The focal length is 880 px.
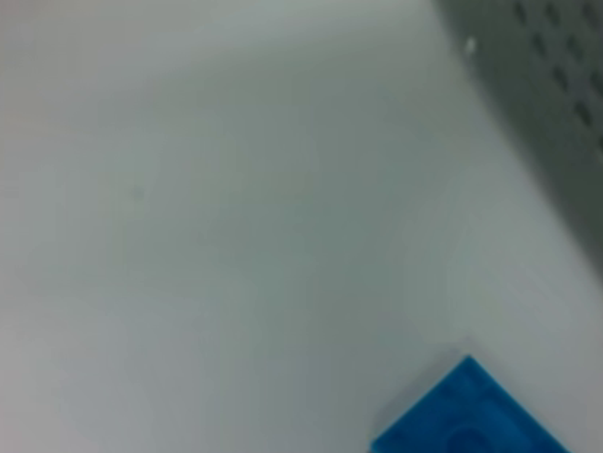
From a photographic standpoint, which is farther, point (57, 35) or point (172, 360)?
point (57, 35)

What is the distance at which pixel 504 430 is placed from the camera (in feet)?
0.65

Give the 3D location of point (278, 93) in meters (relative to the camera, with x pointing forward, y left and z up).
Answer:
(0.244, 0.006, 0.037)

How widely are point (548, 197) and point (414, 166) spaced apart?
0.04 meters

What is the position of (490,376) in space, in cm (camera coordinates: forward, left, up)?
(20.3, -4.3, -3.5)

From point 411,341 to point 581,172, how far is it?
5.6cm

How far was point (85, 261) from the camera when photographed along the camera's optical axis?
0.22m

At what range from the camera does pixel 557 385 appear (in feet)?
0.69

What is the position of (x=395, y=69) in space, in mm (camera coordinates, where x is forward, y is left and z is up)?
(249, -26, 44)

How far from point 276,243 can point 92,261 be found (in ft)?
0.15

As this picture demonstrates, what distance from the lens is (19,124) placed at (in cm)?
23.7

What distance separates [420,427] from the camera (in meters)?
0.20

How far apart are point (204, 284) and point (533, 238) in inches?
3.34

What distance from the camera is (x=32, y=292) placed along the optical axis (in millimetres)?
215

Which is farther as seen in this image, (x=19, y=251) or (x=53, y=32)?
(x=53, y=32)

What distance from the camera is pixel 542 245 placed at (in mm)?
226

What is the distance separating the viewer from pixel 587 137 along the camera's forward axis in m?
0.20

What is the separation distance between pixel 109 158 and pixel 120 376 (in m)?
0.06

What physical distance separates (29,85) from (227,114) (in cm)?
5.5

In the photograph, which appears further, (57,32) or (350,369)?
(57,32)

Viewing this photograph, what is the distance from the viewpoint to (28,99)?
240mm
